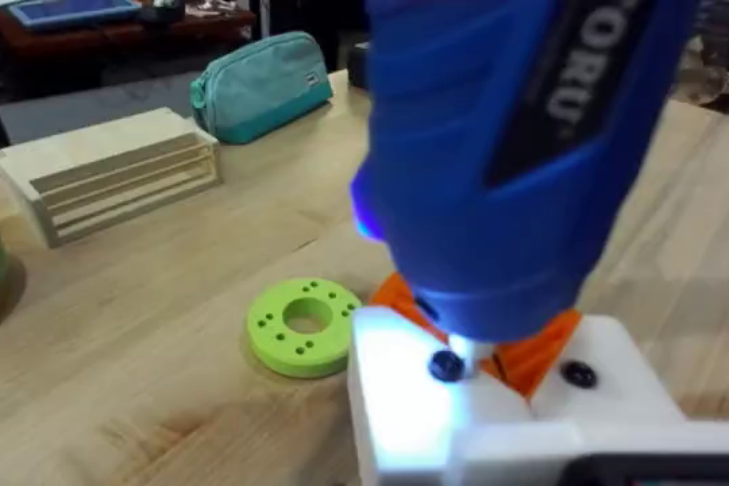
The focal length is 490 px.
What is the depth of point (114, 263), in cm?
43.1
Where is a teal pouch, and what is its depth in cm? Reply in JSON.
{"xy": [263, 83], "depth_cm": 63.2}
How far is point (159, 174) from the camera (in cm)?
51.1
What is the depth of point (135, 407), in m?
0.321
